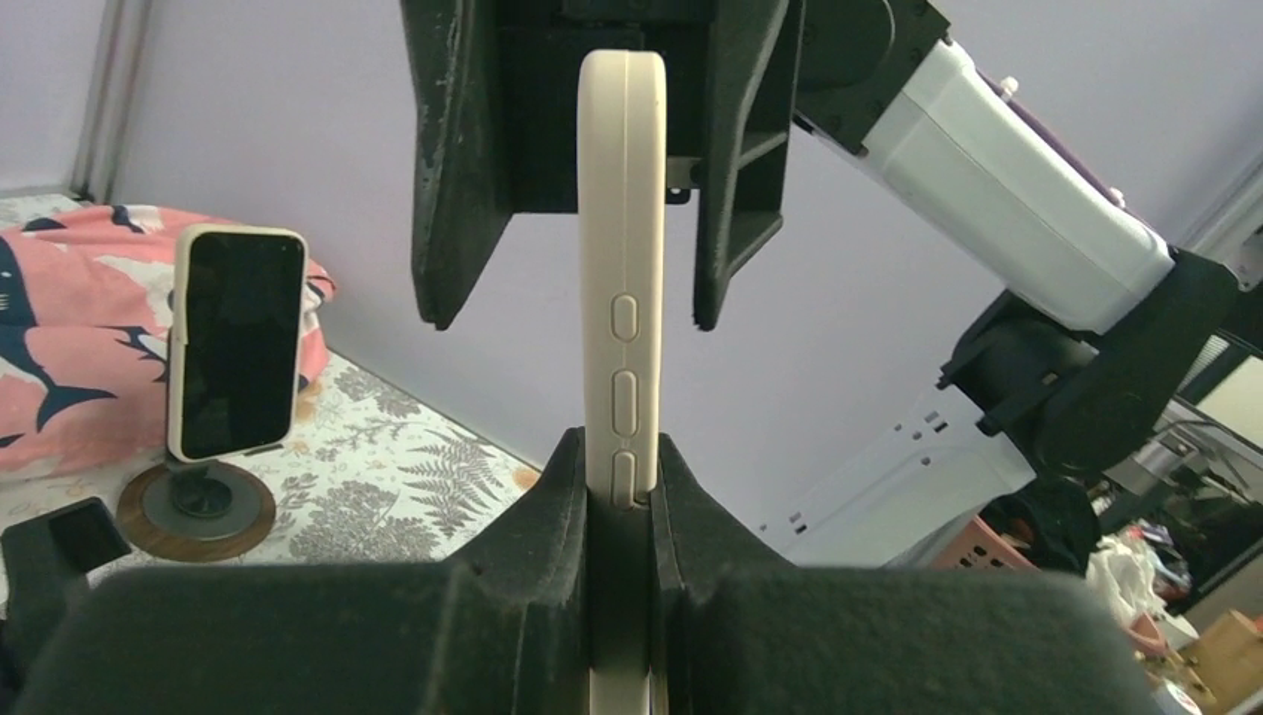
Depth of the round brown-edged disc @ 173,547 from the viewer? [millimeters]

Around 411 mm.

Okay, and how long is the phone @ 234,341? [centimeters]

It's about 14.9 cm long.

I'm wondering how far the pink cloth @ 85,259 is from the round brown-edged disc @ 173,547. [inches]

Best guess: 9.2 in.

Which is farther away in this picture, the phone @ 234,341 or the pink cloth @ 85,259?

The pink cloth is further away.

